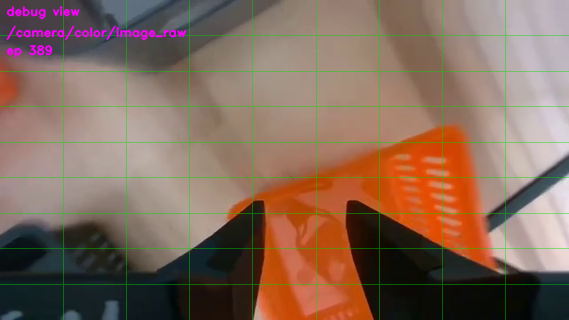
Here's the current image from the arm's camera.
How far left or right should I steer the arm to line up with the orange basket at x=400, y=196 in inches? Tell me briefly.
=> 2.5 inches right.
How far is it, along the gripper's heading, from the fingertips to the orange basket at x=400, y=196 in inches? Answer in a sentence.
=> It's 2.6 inches.
